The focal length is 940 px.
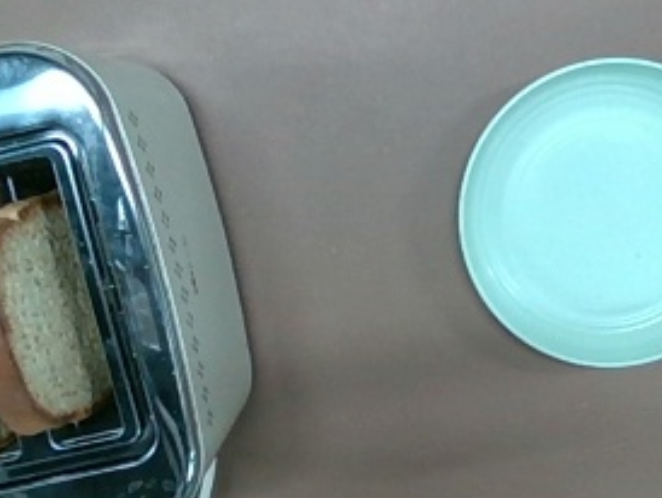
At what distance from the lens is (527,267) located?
61.0 centimetres

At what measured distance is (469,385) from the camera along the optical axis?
63.2cm

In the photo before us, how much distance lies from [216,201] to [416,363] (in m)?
0.172

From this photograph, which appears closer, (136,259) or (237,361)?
(136,259)

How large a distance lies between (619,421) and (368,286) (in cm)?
19.5

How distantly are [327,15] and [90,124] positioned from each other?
215 mm

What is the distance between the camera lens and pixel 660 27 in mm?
588

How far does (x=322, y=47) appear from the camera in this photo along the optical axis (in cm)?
60.6

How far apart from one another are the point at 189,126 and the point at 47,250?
6.28 inches

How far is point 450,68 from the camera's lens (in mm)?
602

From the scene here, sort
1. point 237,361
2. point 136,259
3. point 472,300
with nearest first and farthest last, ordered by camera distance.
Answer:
point 136,259, point 237,361, point 472,300

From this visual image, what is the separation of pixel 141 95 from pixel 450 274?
0.769ft

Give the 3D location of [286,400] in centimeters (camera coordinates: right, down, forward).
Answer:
(-2.9, 10.2, 64.3)

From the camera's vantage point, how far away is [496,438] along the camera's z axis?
636 mm

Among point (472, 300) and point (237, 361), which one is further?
point (472, 300)

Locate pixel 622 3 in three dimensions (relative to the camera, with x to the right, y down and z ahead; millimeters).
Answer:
(188, -158, 587)

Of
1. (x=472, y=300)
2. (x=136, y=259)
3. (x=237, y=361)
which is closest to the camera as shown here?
(x=136, y=259)

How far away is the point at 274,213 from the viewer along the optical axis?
624 mm

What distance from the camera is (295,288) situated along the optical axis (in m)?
0.631

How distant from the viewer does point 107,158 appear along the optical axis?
0.444m

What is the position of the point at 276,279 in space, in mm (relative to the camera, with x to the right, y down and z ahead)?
(-35, 20, 631)

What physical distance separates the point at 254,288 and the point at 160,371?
0.179m
